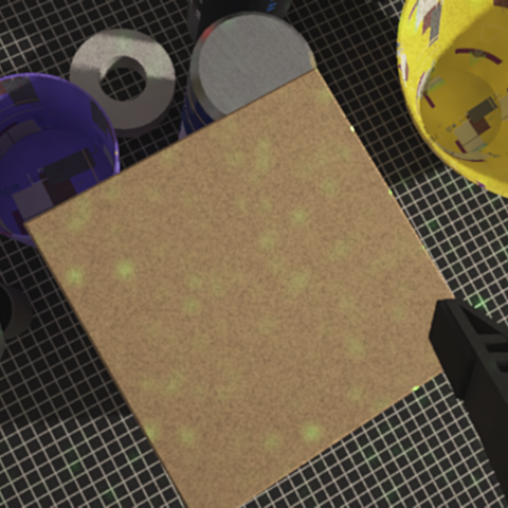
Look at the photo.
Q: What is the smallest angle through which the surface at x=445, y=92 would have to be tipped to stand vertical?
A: 90 deg
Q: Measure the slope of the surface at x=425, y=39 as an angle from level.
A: 57 deg
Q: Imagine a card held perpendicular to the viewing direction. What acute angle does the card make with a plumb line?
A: 78 deg
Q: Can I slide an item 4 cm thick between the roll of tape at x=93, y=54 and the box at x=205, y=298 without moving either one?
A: Yes
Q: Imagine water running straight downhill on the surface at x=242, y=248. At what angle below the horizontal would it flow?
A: 0 deg
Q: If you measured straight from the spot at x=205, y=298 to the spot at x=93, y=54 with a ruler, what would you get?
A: 28 cm
